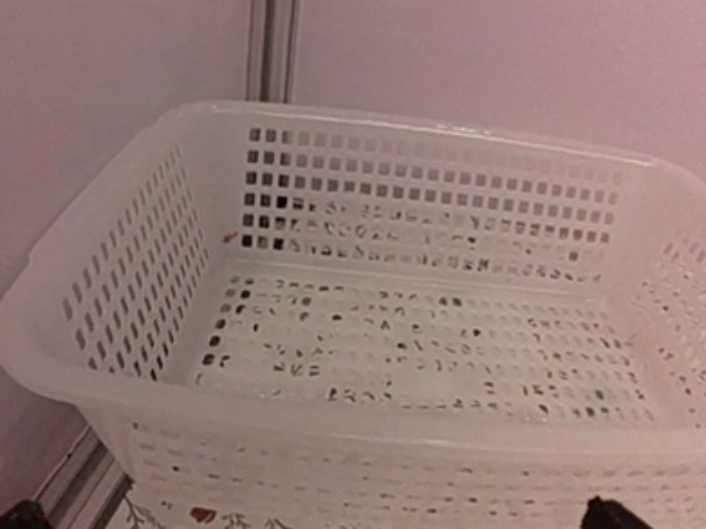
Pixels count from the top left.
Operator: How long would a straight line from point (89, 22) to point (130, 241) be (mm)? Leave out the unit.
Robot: 103
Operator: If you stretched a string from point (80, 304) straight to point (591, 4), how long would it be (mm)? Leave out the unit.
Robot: 412
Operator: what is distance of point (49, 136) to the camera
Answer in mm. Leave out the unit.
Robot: 236
